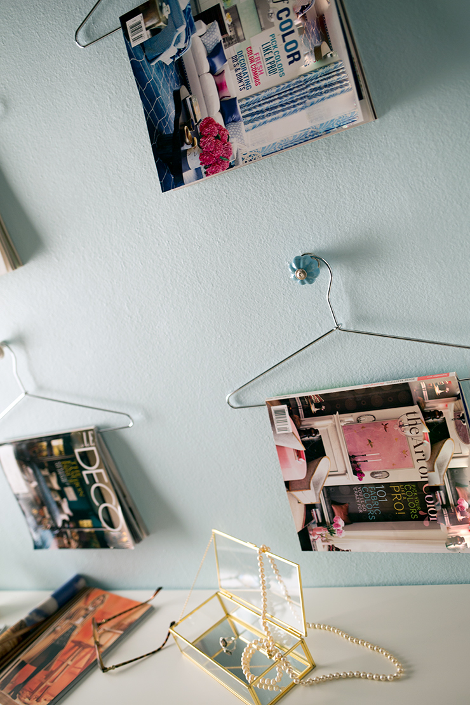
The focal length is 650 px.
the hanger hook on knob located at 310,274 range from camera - 28.9 inches.
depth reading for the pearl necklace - 28.8 inches.
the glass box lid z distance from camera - 32.6 inches.
